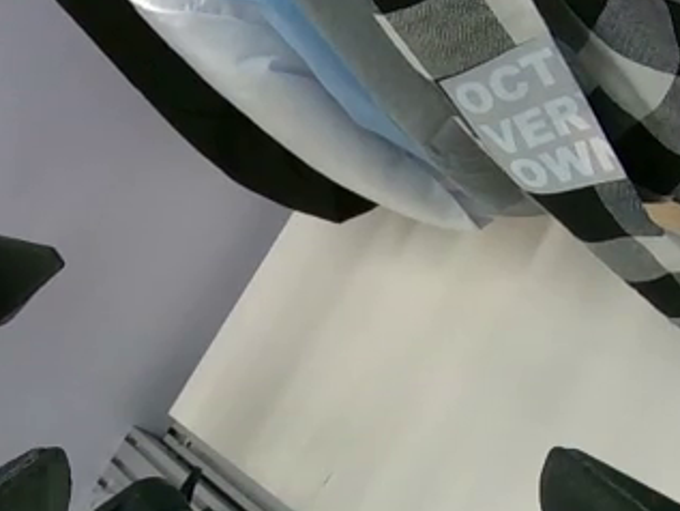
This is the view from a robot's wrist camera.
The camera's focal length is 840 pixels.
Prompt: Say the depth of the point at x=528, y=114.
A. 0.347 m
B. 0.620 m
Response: A. 0.347 m

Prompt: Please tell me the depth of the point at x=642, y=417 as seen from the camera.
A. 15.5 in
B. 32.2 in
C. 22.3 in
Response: C. 22.3 in

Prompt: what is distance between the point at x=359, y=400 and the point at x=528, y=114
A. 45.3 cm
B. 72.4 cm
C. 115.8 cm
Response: A. 45.3 cm

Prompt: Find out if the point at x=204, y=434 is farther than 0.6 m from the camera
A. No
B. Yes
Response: B. Yes

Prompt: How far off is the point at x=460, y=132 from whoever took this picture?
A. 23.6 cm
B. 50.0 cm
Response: B. 50.0 cm

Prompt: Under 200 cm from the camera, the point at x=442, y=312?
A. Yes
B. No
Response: A. Yes

